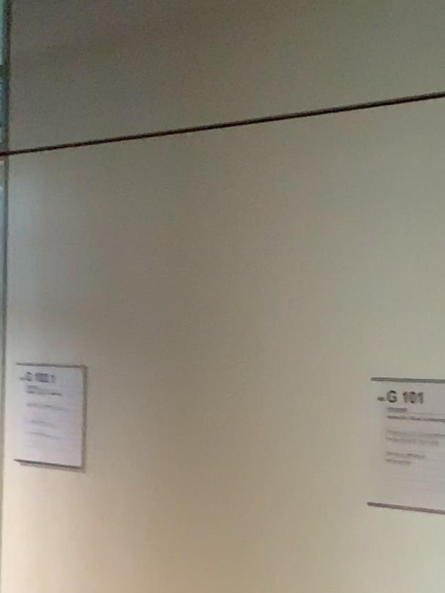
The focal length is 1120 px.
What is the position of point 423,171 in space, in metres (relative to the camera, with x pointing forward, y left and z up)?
(1.80, -0.32, 0.20)

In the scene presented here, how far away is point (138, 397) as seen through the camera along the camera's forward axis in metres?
2.21

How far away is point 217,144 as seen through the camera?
211 centimetres

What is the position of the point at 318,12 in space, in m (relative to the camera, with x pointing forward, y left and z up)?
(1.97, -0.16, 0.48)

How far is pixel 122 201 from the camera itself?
2272mm

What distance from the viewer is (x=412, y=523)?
1766mm

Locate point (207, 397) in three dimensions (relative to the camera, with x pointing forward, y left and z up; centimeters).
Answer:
(208, 3, -19)

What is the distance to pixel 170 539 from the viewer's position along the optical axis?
2.13m

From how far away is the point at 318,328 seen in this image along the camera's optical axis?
192 cm

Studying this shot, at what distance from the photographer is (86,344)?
2.32 m

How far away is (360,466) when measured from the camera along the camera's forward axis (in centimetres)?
184

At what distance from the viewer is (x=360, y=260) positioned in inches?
73.7
